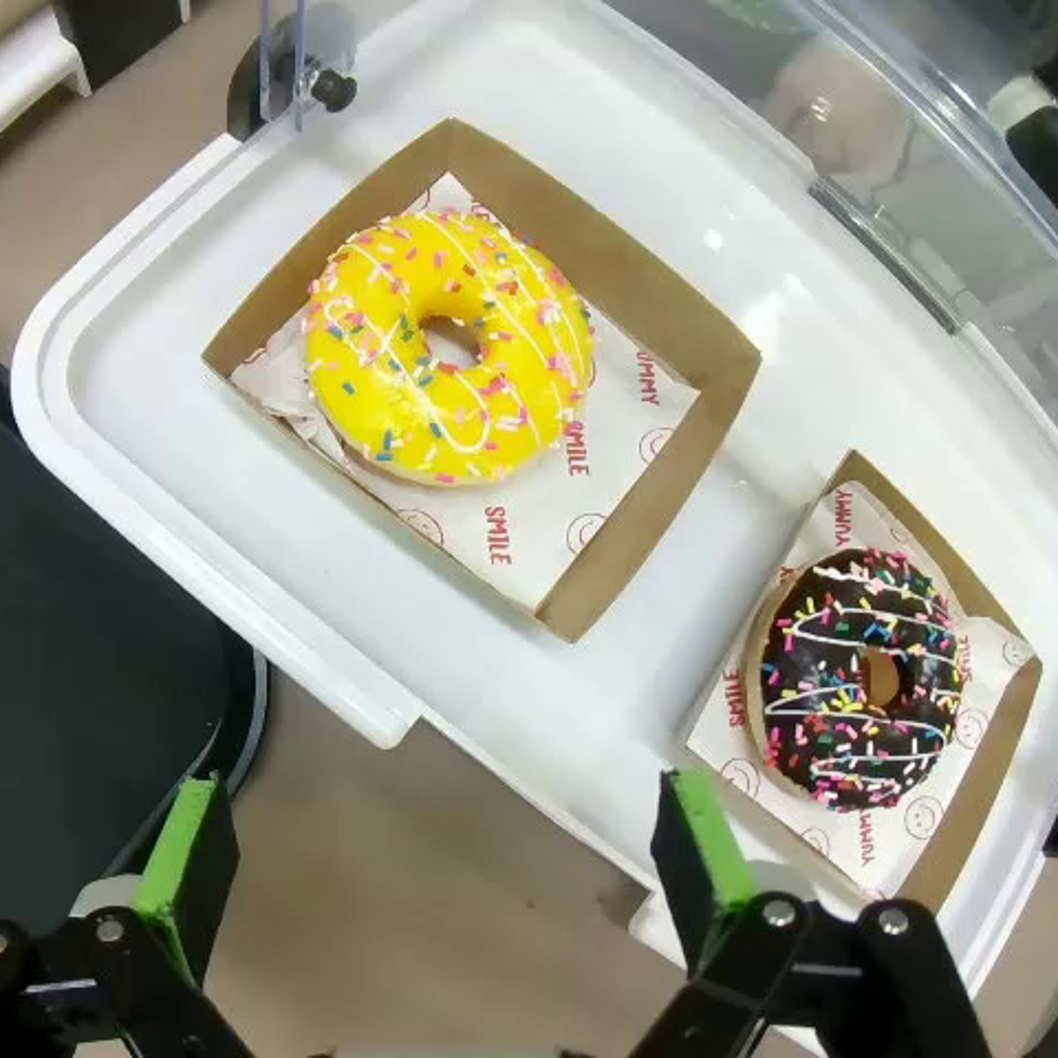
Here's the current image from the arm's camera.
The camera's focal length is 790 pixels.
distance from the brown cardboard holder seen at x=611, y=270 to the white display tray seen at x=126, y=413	17.3 centimeters
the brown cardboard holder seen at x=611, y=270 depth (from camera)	26.4 centimeters
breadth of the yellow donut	8.9 centimeters
